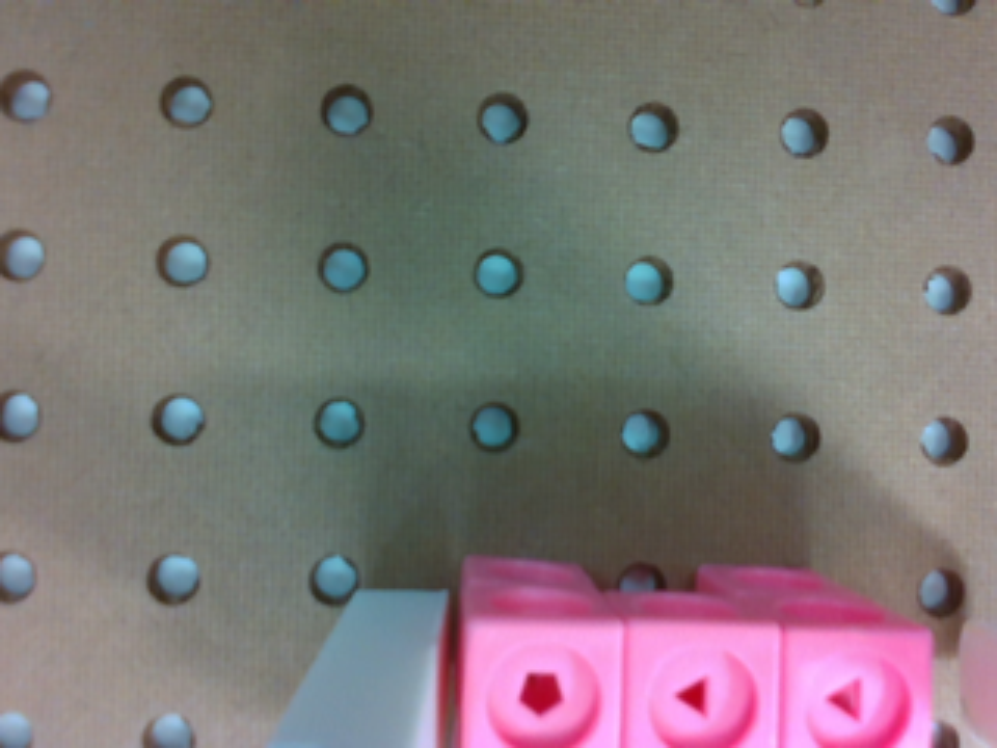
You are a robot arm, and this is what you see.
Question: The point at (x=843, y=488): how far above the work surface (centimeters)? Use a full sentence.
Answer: Relative to the work surface, the height of the point at (x=843, y=488) is 0.0 centimetres.

